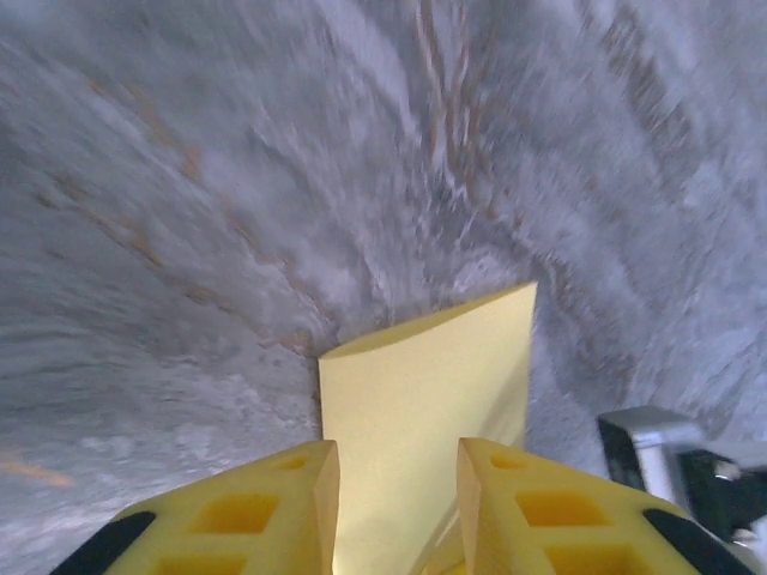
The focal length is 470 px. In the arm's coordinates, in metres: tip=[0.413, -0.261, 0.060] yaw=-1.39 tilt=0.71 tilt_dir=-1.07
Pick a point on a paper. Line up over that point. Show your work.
Paper: pixel (430, 382)
Spot straight below the gripper: (292, 388)
Offset right in the picture ≈ 0.050 m
Offset up in the picture ≈ -0.013 m
Picture right, in the arm's axes = (cos(yaw), sin(yaw)) = (cos(-1.39), sin(-1.39)) = (0.180, -0.984)
Picture up, in the arm's axes = (-sin(yaw), cos(yaw)) = (0.984, 0.180)
Move = offset right * picture right + offset up * picture up = 0.050 * (0.180, -0.984) + (-0.013) * (0.984, 0.180) = (-0.004, -0.052) m
Goal = tip + move = (0.413, -0.261) + (-0.004, -0.052) = (0.409, -0.313) m
Distance to move = sqrt((-0.004)^2 + (-0.052)^2) = 0.052 m
Lined up to begin with (within 0.02 m)? 0.052 >= 0.02, so no
